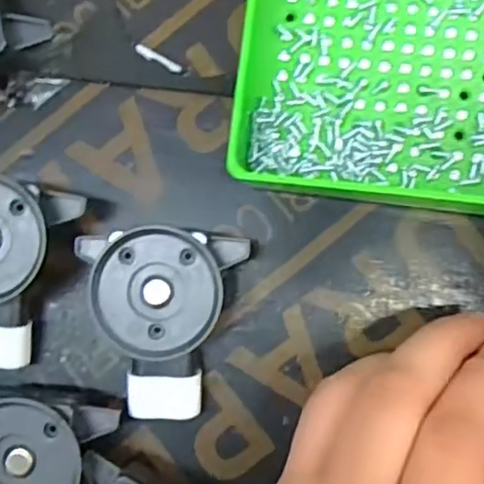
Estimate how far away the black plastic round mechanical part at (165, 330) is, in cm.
21.9
